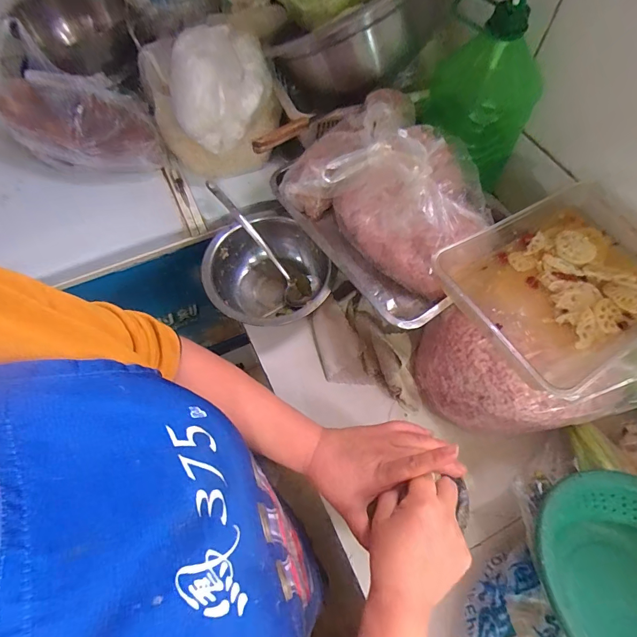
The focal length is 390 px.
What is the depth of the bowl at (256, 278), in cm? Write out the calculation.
Edge pixels: (200, 270), (334, 270)
Physical span ~ 23.7 cm
Apparent span = 334 - 200 = 134 px
Depth = focal length * physical span / apparent span = 390 * 23.7 / 134 = 69.0 cm
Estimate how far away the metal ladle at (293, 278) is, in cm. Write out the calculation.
Edge pixels: (211, 182), (294, 308)
Physical span ~ 27.6 cm
Apparent span = sqrt((294 - 211)**2 + (308 - 182)**2) = 151 px
Depth = focal length * physical span / apparent span = 390 * 27.6 / 151 = 71.3 cm
